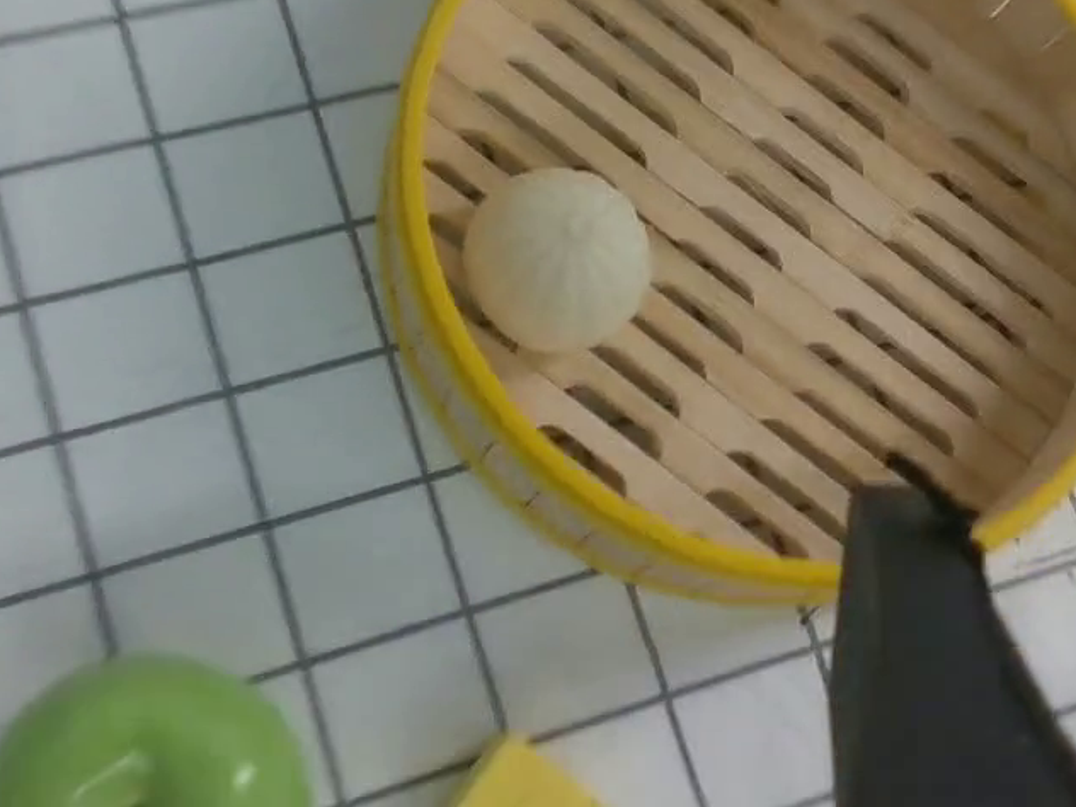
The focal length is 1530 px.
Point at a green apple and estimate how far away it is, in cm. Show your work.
Position in the image: (147, 736)
Edges: (5, 732), (290, 732)
Apparent span = 290 - 5 = 285 px
Physical span: about 6.3 cm
Depth = focal length * physical span / apparent span = 1530 * 6.3 / 285 = 33.8 cm
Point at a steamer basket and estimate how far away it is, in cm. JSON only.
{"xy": [751, 24], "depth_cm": 45.2}
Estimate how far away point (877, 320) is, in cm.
43.7
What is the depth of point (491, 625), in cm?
42.9
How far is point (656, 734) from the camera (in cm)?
42.9
